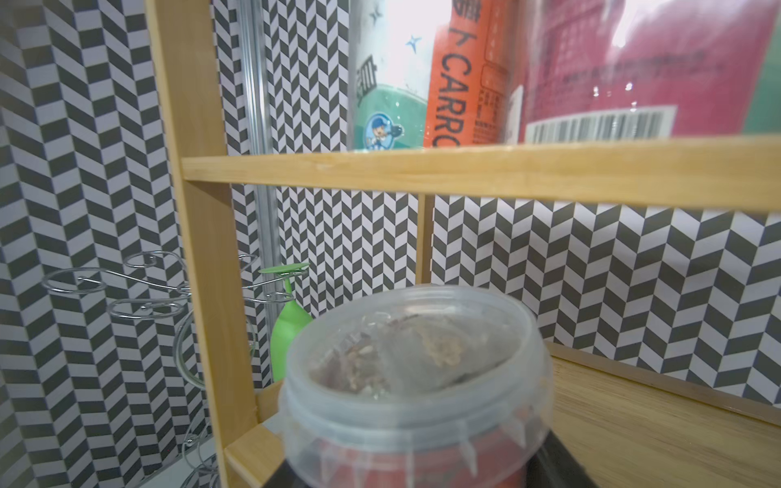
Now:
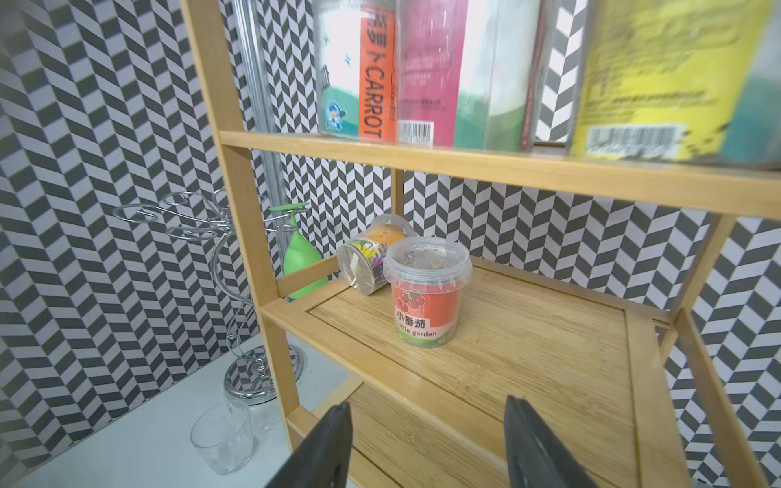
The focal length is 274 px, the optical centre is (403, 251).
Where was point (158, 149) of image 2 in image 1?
[133, 201]
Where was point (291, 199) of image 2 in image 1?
[285, 259]
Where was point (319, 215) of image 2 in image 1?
[317, 276]
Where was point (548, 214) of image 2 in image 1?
[603, 279]
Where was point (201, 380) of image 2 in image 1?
out of view
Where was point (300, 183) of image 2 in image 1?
[298, 241]
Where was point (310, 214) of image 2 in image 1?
[307, 276]
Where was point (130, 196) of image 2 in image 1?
[86, 257]
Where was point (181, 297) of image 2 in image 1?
[134, 381]
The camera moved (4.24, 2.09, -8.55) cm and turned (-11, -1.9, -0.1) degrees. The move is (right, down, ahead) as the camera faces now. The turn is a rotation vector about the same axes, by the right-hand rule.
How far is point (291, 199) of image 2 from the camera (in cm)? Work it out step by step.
Same point in image 1: (285, 259)
Lens distortion: small
Without the rotation = (285, 259) rotated by (11, 1.9, 0.1) degrees = (294, 206)
Shift in y = 206 - 199 = 7 px, too small to triangulate
Depth ≈ 70.0 cm
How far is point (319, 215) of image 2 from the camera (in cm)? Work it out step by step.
Same point in image 1: (317, 276)
Lens distortion: small
Without the rotation = (317, 276) rotated by (11, 1.9, 0.1) degrees = (327, 223)
Shift in x = 327 - 319 = 8 px, too small to triangulate
Depth ≈ 65.7 cm
